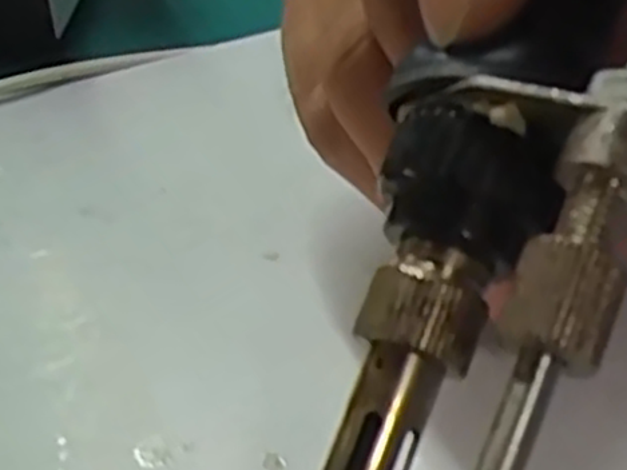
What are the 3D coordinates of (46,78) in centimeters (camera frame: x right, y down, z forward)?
(-6.9, -4.0, 23.5)

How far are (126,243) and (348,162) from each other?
0.06 meters

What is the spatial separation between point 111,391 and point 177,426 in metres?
0.01

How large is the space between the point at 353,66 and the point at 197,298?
0.06 meters

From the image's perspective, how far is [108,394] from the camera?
14.5 cm

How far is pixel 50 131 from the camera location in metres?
0.22

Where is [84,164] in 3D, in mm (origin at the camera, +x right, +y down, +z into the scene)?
(-52, -16, 206)

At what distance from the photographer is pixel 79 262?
178 mm

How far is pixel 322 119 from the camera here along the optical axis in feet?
0.46

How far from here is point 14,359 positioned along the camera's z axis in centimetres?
15.3

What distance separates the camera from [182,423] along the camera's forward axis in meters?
0.14

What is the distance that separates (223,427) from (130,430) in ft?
0.05

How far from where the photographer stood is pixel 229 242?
18.2cm

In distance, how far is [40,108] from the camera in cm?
23.0

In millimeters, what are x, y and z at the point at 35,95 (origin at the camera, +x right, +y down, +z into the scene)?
(-72, -36, 234)

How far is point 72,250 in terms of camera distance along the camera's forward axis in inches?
7.15

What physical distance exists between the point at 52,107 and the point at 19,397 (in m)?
0.11

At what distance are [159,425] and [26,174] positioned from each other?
88 mm
